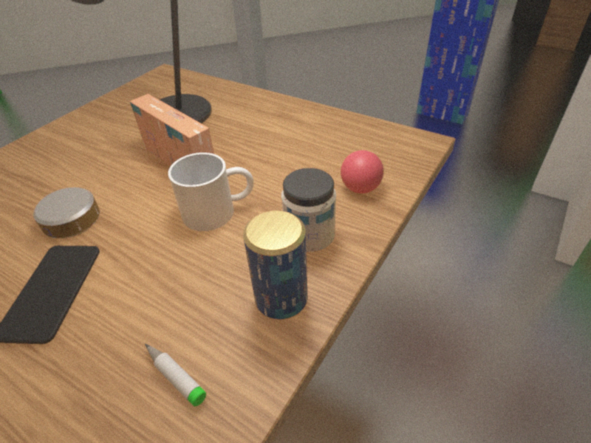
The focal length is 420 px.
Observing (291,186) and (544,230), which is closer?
(291,186)

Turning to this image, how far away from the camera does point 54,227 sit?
0.60 m

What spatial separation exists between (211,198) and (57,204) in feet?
0.79

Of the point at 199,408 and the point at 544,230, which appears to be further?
the point at 544,230

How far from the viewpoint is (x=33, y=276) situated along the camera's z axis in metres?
0.56

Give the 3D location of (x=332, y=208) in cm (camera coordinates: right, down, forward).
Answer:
(4.8, -1.7, 53.9)

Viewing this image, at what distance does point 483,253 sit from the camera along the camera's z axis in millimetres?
1463

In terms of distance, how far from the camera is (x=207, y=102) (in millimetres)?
873

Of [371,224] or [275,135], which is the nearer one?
[371,224]

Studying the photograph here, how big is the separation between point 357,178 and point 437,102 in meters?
1.67

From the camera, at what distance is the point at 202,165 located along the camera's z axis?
0.63 metres

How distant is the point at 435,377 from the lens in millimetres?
1146

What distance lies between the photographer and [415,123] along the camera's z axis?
210.8 cm

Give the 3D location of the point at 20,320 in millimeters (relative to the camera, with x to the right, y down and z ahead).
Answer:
(-332, 120, 506)

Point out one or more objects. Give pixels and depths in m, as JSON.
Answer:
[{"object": "box", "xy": [169, 130], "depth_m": 0.662}, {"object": "jar", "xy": [312, 204], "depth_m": 0.516}, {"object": "can", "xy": [66, 213], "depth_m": 0.607}, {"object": "marker", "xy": [177, 376], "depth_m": 0.435}]

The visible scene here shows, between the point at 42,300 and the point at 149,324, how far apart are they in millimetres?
147

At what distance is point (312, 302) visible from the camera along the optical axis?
51.7 cm

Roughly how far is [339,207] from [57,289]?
0.40 m
